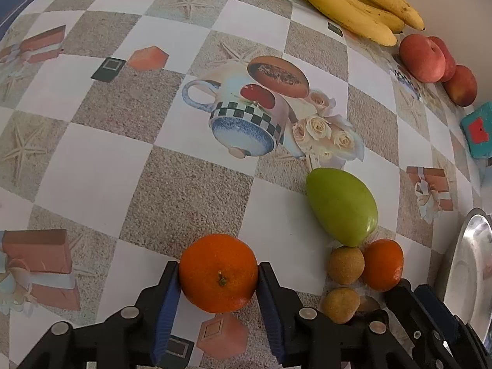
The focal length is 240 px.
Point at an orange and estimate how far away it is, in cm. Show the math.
Position in the image: (216, 266)
Endpoints: (179, 273), (257, 273)
Span in pixels = 257 - 179 = 78 px
True span ~ 3.6 cm
Depth = focal length * true span / span in pixels = 240 * 3.6 / 78 = 11.1 cm
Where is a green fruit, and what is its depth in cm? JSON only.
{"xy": [342, 203], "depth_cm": 12.0}
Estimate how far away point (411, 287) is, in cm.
15.2
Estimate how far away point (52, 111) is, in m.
0.137
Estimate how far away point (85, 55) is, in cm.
14.8
